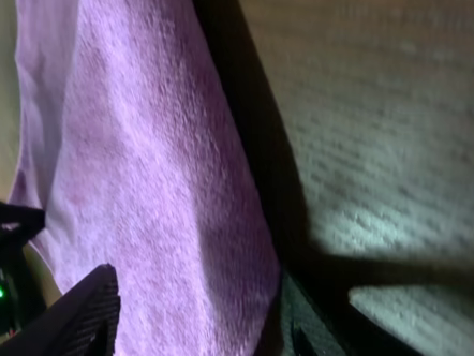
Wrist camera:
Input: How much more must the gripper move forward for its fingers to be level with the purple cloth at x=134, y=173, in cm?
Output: 6.4 centimetres
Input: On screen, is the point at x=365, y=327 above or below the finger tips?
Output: below
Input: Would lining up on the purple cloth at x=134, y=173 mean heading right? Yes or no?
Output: no
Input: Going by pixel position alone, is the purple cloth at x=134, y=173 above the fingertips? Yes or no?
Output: yes
